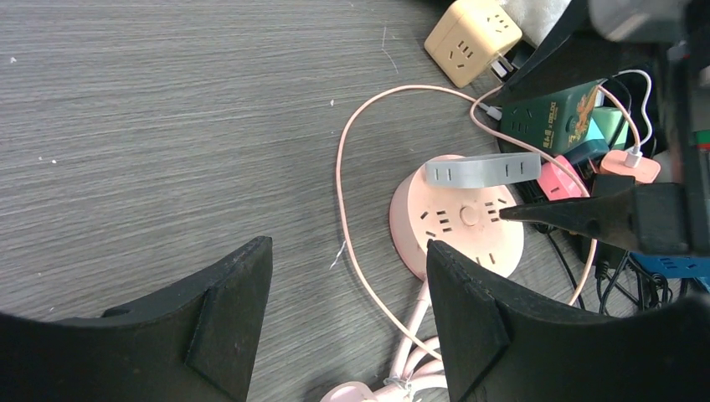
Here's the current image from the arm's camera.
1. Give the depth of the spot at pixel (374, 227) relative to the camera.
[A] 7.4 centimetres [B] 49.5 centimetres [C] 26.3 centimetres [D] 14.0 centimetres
[C]
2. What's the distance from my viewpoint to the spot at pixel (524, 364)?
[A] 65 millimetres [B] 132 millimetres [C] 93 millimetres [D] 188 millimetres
[A]
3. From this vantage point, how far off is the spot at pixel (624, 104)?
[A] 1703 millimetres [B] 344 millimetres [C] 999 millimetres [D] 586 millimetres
[B]
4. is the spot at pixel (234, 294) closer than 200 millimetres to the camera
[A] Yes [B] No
[A]
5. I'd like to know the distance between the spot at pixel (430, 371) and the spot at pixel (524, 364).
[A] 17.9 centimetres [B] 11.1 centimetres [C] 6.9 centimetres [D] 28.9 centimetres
[A]
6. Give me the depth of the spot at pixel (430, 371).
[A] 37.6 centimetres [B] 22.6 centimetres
[B]
